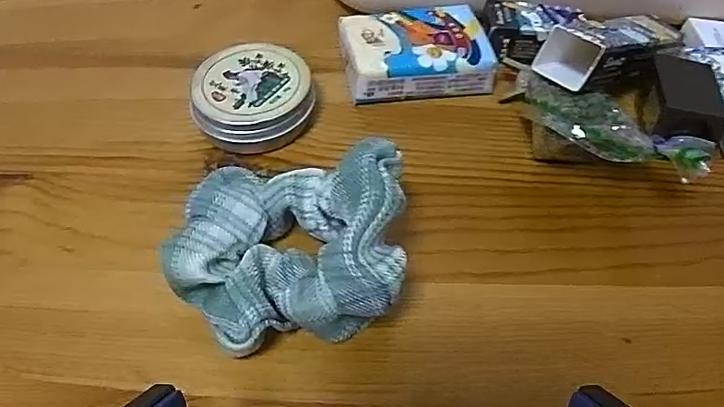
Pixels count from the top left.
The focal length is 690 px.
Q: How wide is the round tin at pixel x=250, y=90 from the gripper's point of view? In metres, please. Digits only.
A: 0.051
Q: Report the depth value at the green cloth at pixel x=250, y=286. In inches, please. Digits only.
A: 8.3
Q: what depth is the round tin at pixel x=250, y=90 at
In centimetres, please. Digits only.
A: 27.6
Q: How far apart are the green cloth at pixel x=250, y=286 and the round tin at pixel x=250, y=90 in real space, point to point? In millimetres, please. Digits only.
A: 100
